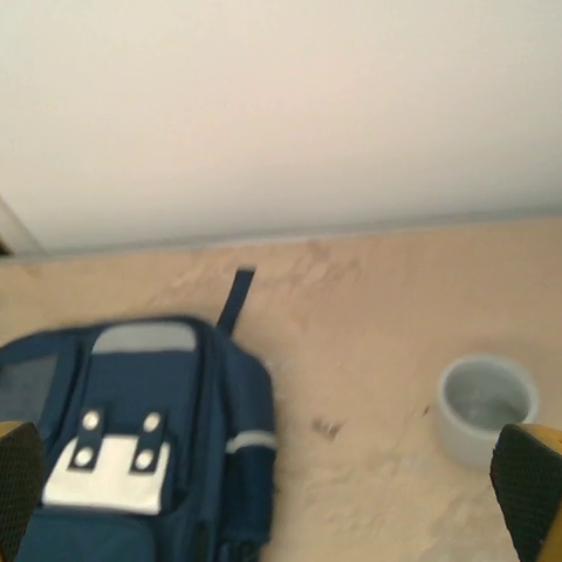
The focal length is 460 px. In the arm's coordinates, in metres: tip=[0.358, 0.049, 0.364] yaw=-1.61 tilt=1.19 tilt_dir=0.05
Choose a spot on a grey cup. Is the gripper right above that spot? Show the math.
Grey cup: pixel (487, 403)
Going straight down, the gripper lands: below the picture
Offset right in the picture ≈ 0.119 m
Offset up in the picture ≈ 0.147 m
Picture right, in the arm's axes = (cos(yaw), sin(yaw)) = (cos(-1.61), sin(-1.61)) = (-0.039, -0.999)
Picture up, in the arm's axes = (-sin(yaw), cos(yaw)) = (0.999, -0.039)
Move = offset right × picture right + offset up × picture up = 0.119 × (-0.039, -0.999) + 0.147 × (0.999, -0.039) = (0.142, -0.125) m
New position = tip + move = (0.358, 0.049) + (0.142, -0.125) = (0.500, -0.076) m
Distance to move = √(0.142² + (-0.125)²) = 0.189 m
Lined up (within 0.02 m)? 0.189 ≥ 0.02, so no
